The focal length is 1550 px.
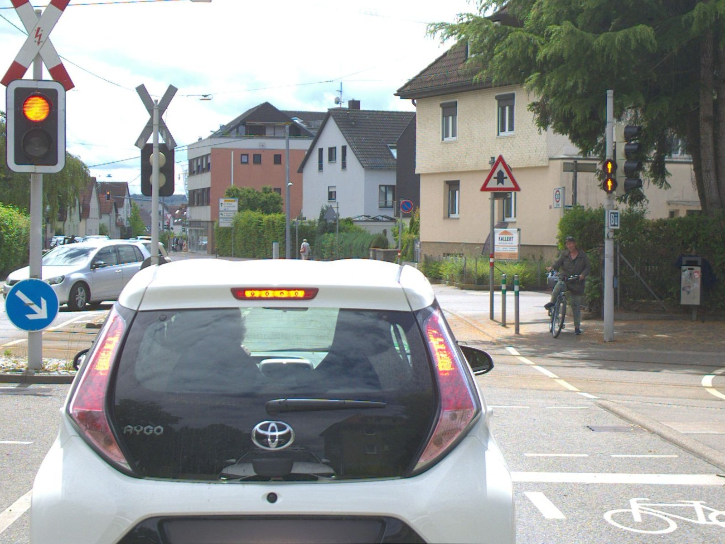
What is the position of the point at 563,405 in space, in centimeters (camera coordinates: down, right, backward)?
(140, 212, -1643)

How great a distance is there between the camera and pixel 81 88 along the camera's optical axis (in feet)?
56.5

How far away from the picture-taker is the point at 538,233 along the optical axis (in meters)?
51.9

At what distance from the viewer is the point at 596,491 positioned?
10109mm

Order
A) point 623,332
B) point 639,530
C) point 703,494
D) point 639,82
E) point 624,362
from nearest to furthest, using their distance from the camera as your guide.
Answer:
point 639,530
point 703,494
point 624,362
point 623,332
point 639,82

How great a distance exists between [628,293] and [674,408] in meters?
12.7

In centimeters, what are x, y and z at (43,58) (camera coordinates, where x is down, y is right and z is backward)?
(-235, -353, -1714)

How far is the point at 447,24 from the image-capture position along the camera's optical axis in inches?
1103

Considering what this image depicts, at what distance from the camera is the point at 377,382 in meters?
5.07

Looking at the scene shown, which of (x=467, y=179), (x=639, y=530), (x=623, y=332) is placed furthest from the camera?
(x=467, y=179)

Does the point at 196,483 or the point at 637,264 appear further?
the point at 637,264

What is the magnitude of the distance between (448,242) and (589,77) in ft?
105

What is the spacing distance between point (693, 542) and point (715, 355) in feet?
50.9

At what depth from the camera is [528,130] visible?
52.3m

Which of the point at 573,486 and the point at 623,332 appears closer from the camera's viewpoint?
the point at 573,486

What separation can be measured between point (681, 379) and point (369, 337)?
15.6 meters

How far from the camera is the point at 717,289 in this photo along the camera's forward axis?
27913 millimetres

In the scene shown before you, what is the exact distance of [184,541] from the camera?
15.9 feet

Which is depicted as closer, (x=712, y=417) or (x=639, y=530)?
(x=639, y=530)

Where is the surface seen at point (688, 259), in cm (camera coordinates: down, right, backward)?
(-23, 590, -2816)

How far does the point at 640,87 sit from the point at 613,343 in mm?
4790

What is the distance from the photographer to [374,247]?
3079 inches

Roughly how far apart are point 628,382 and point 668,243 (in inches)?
361
